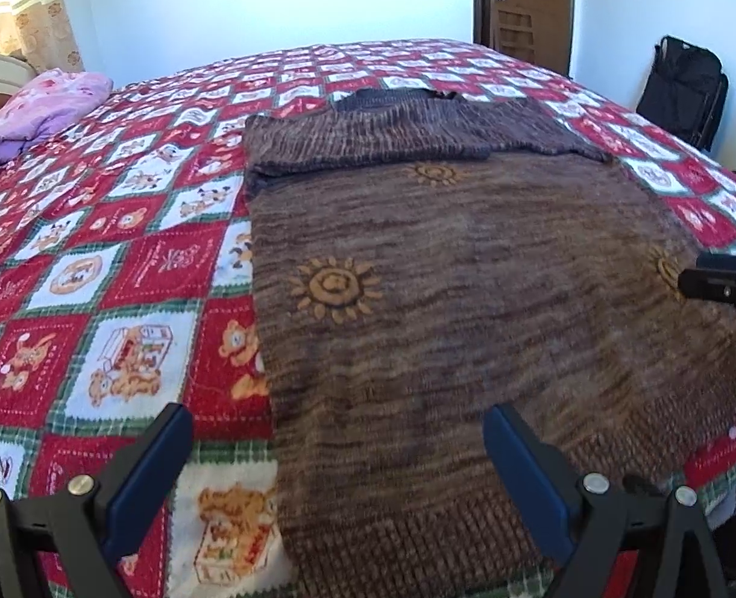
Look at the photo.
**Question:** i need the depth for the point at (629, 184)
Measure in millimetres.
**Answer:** 318

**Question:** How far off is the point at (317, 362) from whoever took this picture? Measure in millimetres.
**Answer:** 186

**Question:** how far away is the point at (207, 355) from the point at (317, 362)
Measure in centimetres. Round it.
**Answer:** 6

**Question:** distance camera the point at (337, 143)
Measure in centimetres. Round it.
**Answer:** 35

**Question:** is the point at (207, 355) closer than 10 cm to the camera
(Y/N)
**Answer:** N

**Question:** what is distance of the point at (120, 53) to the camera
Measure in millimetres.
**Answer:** 1542

